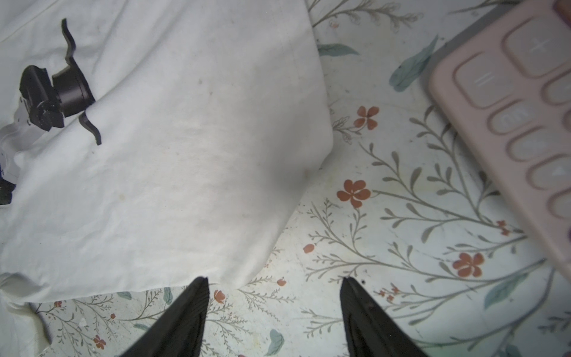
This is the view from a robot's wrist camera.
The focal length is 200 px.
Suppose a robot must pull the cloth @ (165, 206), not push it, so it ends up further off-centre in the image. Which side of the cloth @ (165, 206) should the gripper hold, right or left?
left
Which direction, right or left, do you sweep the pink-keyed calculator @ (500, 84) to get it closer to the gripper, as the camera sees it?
left
